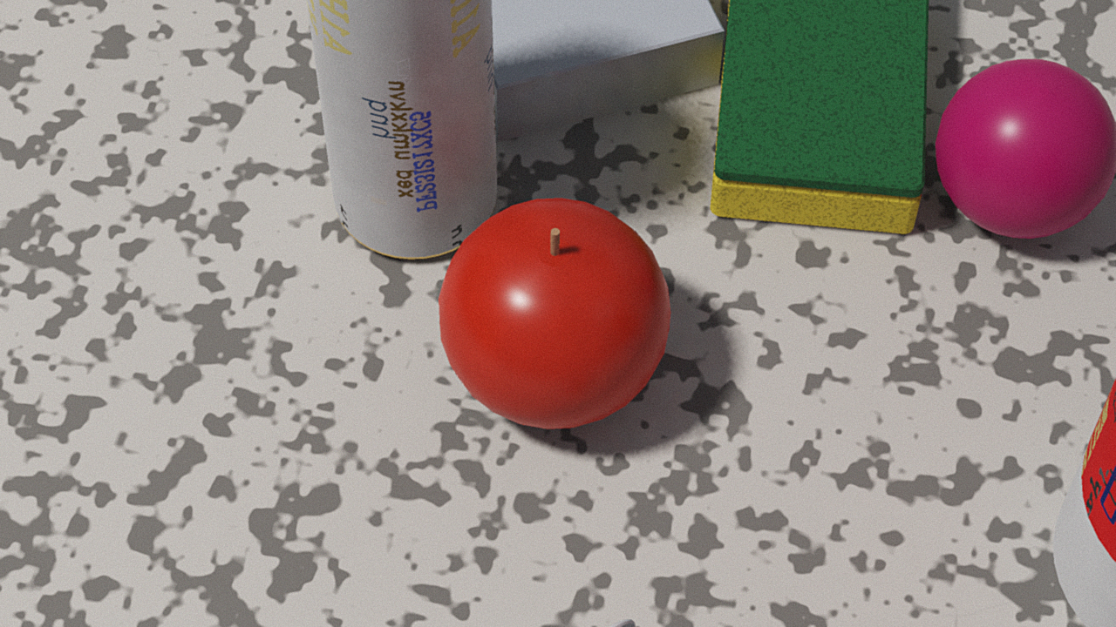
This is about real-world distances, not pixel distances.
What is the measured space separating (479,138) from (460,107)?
0.023 meters

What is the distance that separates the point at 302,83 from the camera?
72.8cm

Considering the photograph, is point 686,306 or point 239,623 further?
point 686,306

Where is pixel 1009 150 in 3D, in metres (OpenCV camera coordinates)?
(0.137, -0.050, 0.653)

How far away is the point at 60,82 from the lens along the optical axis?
2.387 ft

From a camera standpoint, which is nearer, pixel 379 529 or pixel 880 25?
pixel 379 529

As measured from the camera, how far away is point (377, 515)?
0.637 meters

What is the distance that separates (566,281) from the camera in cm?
60.8

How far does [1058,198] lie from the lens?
2.155ft

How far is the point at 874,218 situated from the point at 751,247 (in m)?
0.040

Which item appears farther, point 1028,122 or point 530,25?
point 530,25

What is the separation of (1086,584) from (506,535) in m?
0.167

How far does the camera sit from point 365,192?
2.164 ft

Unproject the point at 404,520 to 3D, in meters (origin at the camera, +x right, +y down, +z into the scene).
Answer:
(-0.046, 0.061, 0.636)

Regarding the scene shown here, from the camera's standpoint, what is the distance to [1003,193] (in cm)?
65.8

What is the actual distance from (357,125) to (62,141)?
134mm

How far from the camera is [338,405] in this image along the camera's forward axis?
658 millimetres
